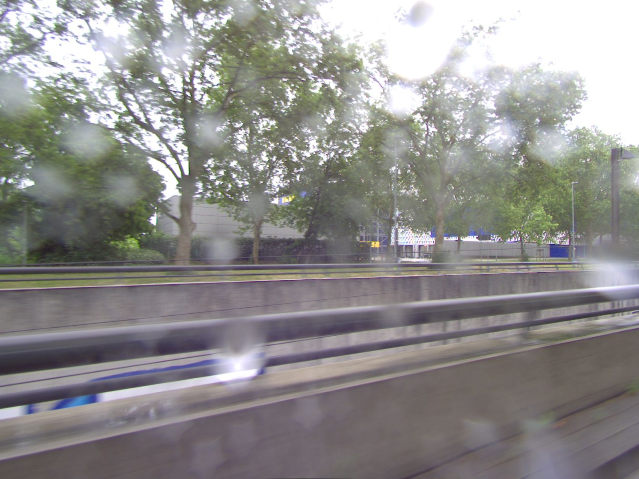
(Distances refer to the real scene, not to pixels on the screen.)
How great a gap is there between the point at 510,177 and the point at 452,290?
29.1m

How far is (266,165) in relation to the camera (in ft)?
128

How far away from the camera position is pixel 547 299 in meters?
17.6

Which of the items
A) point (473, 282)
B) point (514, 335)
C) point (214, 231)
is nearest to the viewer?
point (473, 282)

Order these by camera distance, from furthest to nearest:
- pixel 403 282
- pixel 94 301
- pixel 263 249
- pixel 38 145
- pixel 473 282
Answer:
pixel 263 249, pixel 38 145, pixel 473 282, pixel 403 282, pixel 94 301

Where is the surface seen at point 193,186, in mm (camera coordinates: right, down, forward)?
(-7239, -2949, 22479)

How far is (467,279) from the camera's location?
14.7 meters

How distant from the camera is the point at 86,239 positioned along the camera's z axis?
31.9 metres

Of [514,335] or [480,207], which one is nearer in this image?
[514,335]

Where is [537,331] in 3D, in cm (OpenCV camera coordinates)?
(932, 377, 1704)

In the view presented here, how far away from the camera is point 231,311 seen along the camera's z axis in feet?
32.3

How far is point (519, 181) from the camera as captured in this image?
3720 centimetres

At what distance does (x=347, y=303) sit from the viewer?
11.8 metres

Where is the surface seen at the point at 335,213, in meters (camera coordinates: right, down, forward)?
(1.46, -2.27, 35.98)

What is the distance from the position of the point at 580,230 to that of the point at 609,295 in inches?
2054

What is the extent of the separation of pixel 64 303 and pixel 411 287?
9.85 meters

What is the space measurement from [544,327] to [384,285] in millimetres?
9447

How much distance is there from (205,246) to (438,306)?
103 feet

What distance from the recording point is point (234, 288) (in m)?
9.89

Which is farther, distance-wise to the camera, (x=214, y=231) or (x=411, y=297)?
(x=214, y=231)

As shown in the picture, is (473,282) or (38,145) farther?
(38,145)

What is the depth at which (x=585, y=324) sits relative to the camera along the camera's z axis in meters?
19.3

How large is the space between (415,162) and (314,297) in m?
27.3
